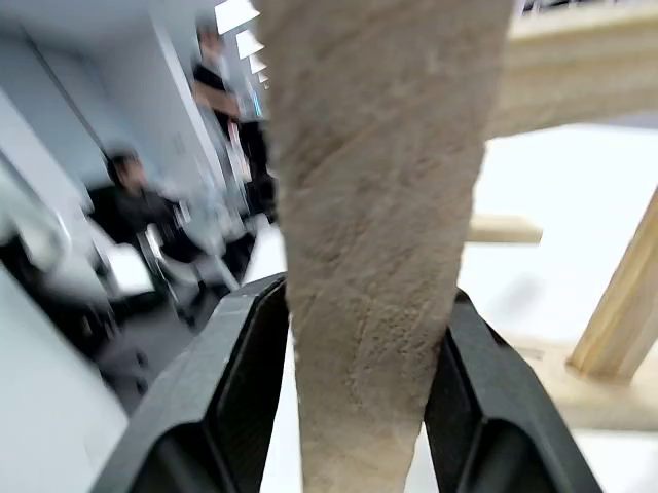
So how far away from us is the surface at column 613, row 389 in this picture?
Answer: Roughly 12.7 centimeters
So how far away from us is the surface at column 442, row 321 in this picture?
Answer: Roughly 6.3 centimeters
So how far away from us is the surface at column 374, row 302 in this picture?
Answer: Roughly 6.2 centimeters
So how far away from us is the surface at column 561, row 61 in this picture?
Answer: Roughly 7.1 centimeters
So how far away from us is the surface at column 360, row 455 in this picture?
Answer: Roughly 8.3 centimeters
